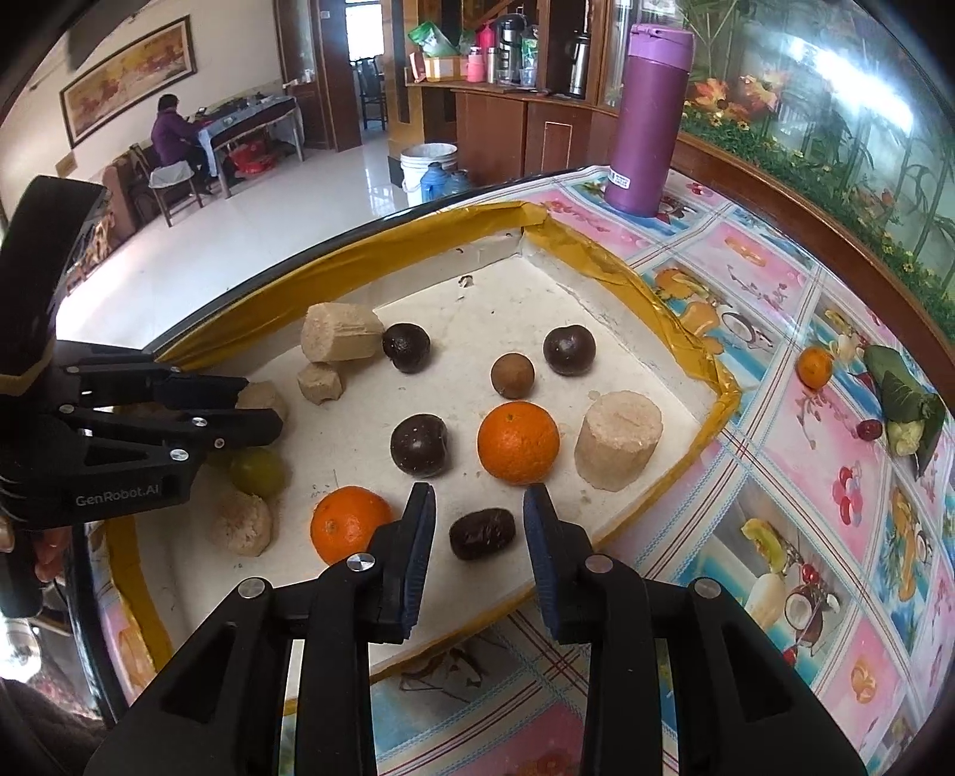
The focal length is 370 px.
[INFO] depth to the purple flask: 29.9 cm
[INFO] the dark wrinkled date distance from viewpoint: 13.3 cm
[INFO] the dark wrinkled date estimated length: 2.6 cm
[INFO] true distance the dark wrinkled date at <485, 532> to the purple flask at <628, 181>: 35.0 cm
